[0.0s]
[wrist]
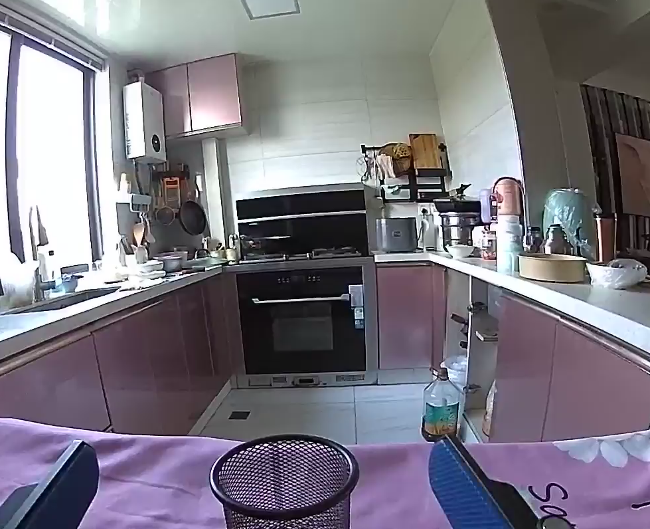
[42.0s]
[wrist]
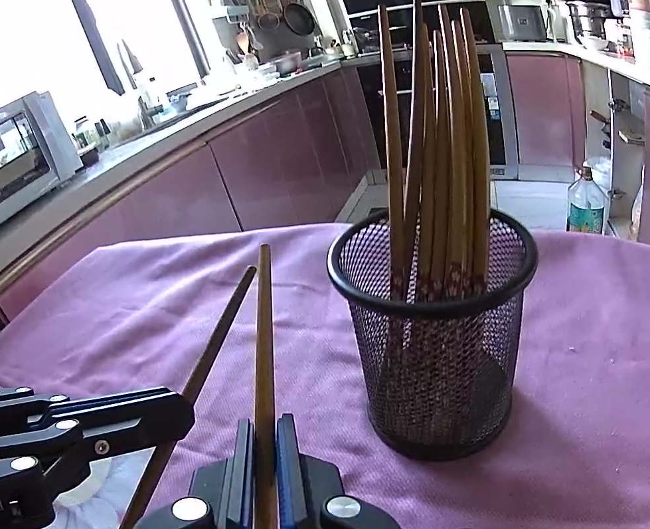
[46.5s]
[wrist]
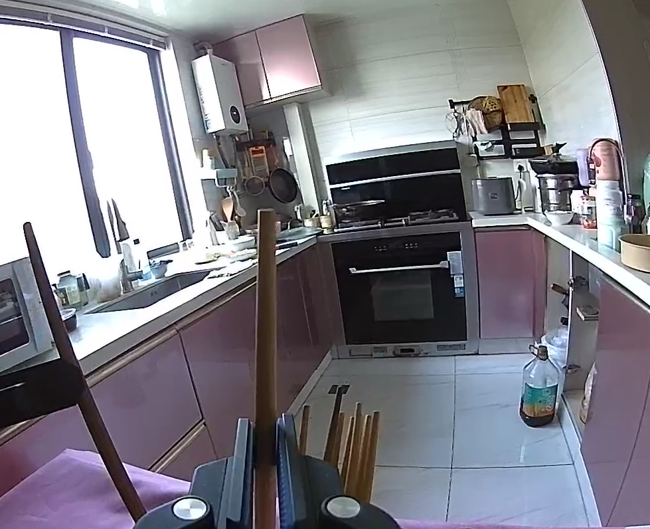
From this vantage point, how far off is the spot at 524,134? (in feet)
8 feet
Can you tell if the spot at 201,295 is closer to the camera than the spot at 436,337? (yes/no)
yes
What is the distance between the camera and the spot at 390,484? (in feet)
4 feet
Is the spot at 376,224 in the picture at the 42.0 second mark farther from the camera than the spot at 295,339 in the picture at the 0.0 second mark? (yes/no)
no
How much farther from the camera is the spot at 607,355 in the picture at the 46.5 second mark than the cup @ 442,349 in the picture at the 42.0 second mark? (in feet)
3 feet
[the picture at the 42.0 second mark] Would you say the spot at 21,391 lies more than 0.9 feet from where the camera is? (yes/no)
no
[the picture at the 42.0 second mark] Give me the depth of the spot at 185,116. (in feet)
5 feet
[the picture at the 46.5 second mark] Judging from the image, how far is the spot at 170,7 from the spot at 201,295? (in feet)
6 feet
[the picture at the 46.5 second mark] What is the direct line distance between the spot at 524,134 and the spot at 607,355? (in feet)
6 feet
